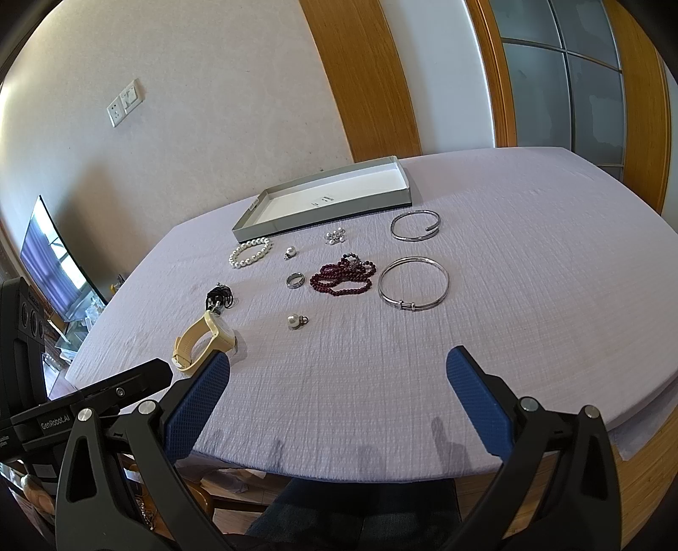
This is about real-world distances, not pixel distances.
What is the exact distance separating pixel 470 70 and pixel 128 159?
3.332ft

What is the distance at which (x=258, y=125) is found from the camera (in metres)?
0.539

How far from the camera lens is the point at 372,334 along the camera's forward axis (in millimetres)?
214

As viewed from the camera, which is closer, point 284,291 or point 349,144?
point 284,291

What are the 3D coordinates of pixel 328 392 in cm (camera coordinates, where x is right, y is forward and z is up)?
(-0.7, 18.4, -8.8)

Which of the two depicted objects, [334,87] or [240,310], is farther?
[334,87]

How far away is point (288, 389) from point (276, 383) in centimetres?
1.4

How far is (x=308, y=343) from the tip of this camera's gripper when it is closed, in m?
0.104

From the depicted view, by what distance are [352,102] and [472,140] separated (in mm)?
294

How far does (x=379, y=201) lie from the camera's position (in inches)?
14.13

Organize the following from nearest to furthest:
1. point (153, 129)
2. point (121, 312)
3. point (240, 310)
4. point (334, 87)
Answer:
point (240, 310)
point (121, 312)
point (334, 87)
point (153, 129)

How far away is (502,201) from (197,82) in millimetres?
723

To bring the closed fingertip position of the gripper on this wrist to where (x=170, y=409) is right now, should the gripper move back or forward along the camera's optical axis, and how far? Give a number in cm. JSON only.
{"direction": "back", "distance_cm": 6.5}

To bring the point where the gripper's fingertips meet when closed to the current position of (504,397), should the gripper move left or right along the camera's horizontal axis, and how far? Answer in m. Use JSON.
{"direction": "right", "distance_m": 0.053}

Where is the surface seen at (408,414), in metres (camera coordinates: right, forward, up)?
(0.047, 0.153, -0.093)

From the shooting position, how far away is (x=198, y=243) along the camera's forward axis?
0.511 meters

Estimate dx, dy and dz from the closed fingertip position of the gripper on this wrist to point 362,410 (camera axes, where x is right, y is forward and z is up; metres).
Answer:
(0.016, 0.036, -0.057)

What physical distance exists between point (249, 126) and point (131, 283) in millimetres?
486

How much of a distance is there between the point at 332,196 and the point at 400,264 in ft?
0.820

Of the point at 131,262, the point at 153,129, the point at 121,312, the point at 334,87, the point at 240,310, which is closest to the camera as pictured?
the point at 240,310

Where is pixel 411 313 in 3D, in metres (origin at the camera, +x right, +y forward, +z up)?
(0.064, 0.218, -0.032)

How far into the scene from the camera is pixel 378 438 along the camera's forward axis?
0.146m

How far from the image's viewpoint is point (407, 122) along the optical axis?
49.2cm

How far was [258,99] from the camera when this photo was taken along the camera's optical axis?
19.45 inches

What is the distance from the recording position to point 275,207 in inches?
20.10

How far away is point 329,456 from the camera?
0.474 ft
